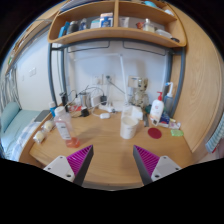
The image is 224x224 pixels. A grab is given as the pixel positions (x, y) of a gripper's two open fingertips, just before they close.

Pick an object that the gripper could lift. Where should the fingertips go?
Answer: [[98, 117], [112, 117]]

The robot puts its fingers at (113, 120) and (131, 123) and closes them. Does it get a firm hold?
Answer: No

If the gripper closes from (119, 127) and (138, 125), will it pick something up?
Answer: Yes

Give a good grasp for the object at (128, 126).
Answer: [[119, 125], [138, 128]]

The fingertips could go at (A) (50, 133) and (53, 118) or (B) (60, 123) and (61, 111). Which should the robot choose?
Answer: B

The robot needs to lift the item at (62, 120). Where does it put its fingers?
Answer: [[54, 115], [71, 114]]

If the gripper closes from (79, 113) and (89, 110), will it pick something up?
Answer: Yes

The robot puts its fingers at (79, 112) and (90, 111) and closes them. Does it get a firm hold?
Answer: Yes

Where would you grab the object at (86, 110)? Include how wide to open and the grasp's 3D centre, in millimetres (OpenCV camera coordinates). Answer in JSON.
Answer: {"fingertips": [[79, 112], [90, 112]], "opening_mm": 74, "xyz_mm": [-181, 4, 561]}

